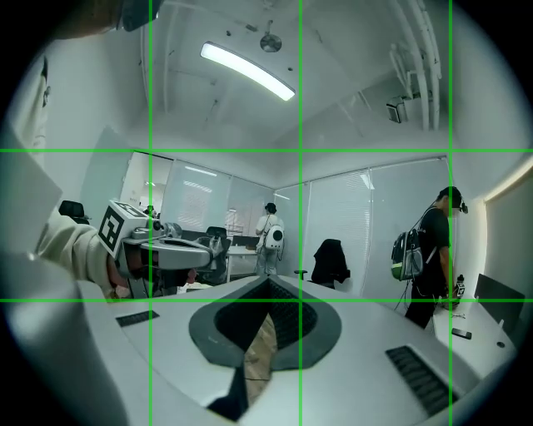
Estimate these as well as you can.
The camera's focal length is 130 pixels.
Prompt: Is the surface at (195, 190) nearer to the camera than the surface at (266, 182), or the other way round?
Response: surface at (195, 190)

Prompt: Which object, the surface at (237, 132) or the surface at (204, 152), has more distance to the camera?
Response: surface at (237, 132)

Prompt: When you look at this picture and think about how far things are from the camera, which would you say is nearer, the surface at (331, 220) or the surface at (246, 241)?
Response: surface at (331, 220)

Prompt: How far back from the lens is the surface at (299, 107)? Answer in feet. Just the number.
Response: 7.3

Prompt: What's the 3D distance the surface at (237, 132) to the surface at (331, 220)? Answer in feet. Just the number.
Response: 10.0

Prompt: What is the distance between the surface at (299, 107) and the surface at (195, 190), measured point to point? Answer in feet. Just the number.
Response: 9.4

